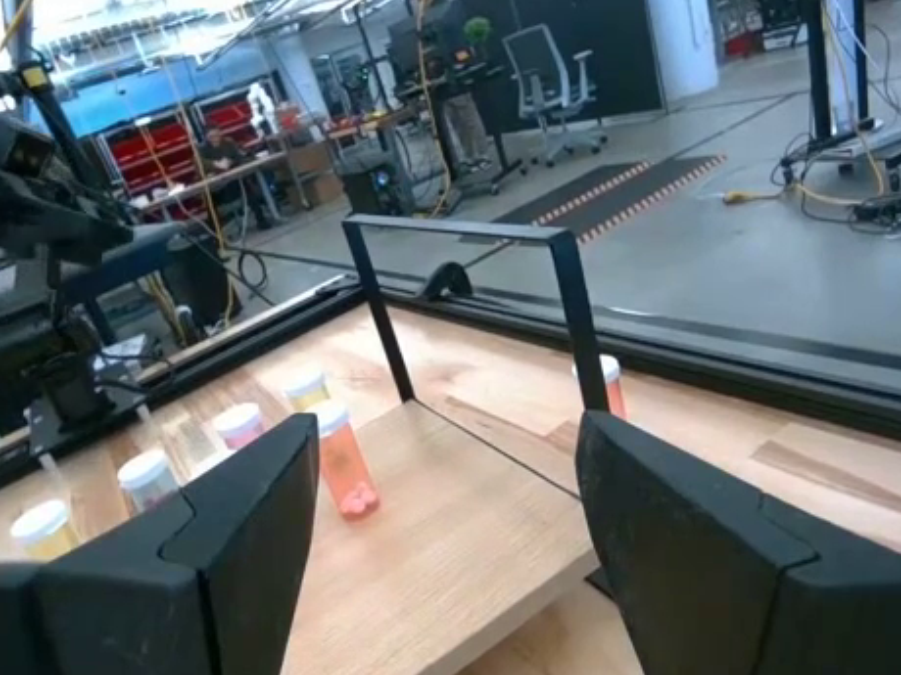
The white cap at column 42, row 521 sits 32.2 cm from the gripper's fingertips.
In the left-right direction, the small red-filled bottle at column 341, row 466 is displaced from the claw by 3.3 cm to the left.
The scene depth at the small red-filled bottle at column 341, row 466 is 34.9 cm.
